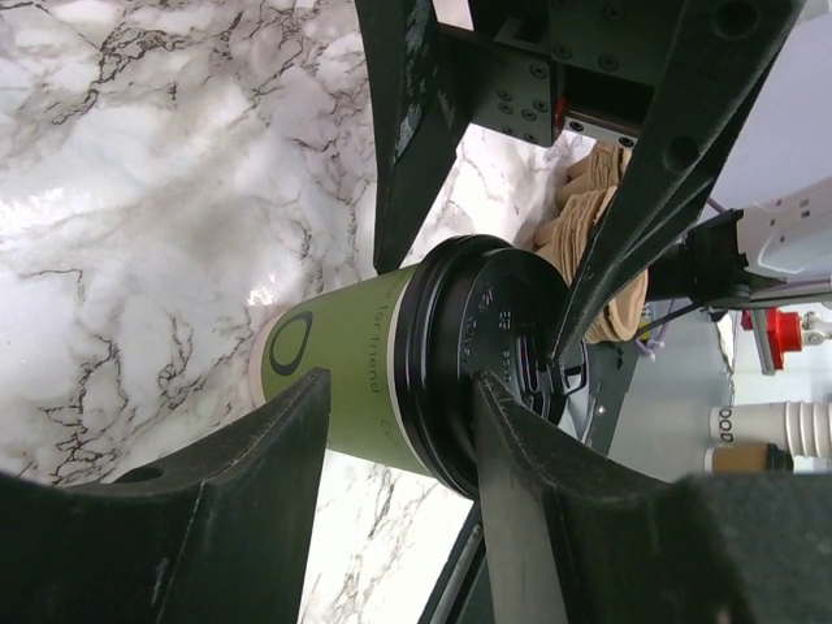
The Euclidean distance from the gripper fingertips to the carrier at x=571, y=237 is 25.2 cm.
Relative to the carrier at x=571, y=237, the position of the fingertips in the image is lower.
